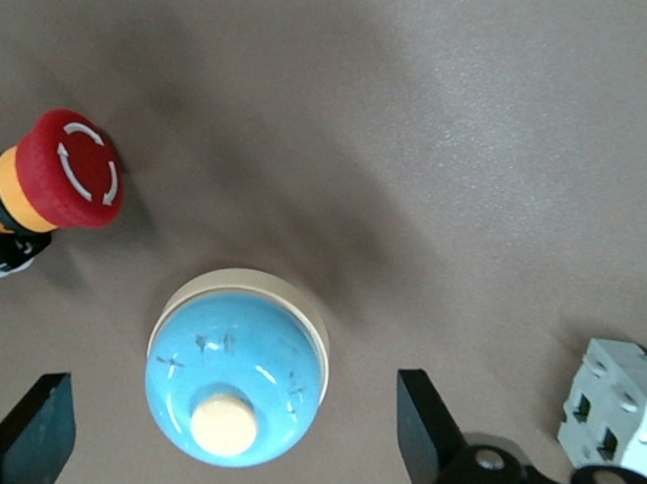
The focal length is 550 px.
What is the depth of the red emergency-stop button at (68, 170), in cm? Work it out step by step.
Actual size ≈ 3.5 cm
Edges: (30, 132), (115, 217)
Size in the image = √((115 - 30)² + (217 - 132)²) = 120 px
Distance from the camera = focal length · actual size / size in the image = 550 · 3.5 / 120 = 16.0 cm
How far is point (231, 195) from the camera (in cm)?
18.6
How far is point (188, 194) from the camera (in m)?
0.187
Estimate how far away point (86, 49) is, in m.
0.178
